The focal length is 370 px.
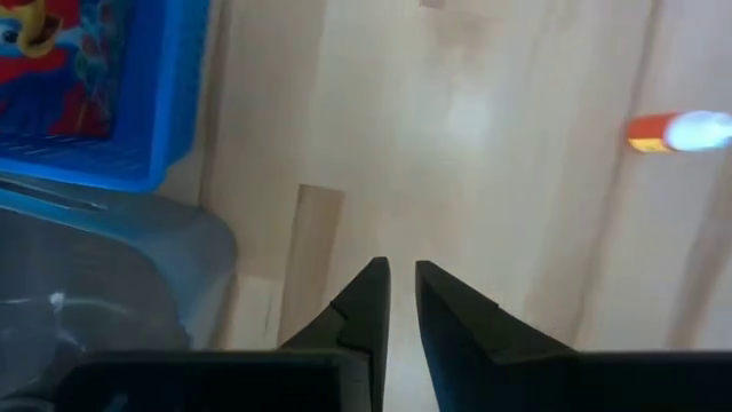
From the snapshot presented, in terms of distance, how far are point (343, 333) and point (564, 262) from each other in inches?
7.10

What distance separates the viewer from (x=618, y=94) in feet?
0.625

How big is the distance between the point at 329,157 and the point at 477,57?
0.090 m

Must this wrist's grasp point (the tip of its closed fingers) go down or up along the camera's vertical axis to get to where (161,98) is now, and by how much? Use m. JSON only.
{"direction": "up", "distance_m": 0.059}

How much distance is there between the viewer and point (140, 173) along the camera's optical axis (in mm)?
141

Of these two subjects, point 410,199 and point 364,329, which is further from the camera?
point 410,199

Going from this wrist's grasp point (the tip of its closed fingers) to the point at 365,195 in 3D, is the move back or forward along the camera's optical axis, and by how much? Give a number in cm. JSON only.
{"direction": "forward", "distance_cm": 8.6}

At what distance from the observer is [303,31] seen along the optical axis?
181 mm

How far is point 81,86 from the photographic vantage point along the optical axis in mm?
147

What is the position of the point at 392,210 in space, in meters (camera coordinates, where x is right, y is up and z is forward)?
(0.012, 0.000, 0.197)

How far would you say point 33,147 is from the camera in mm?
137

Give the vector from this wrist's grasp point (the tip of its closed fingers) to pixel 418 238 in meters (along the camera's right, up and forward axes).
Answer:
(0.016, 0.004, 0.090)

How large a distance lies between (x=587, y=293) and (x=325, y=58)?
0.191 metres

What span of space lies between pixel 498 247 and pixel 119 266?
0.204m

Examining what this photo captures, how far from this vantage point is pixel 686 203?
7.90 inches

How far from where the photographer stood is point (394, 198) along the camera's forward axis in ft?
0.643

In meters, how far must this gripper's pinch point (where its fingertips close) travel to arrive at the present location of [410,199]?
0.091

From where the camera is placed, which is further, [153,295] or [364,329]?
[153,295]

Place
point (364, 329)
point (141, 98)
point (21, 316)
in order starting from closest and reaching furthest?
point (364, 329) < point (141, 98) < point (21, 316)

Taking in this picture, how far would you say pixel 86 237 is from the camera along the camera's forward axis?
0.632 feet

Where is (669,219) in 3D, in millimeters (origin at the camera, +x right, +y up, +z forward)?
(166, -5, 202)

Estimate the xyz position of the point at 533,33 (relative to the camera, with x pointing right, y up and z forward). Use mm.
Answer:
(83, 89, 184)

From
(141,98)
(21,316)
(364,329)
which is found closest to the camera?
(364,329)

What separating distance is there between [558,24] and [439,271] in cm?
16.0

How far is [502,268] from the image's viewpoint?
0.204m

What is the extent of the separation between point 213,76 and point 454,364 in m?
0.174

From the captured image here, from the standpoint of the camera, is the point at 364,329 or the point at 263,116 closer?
the point at 364,329
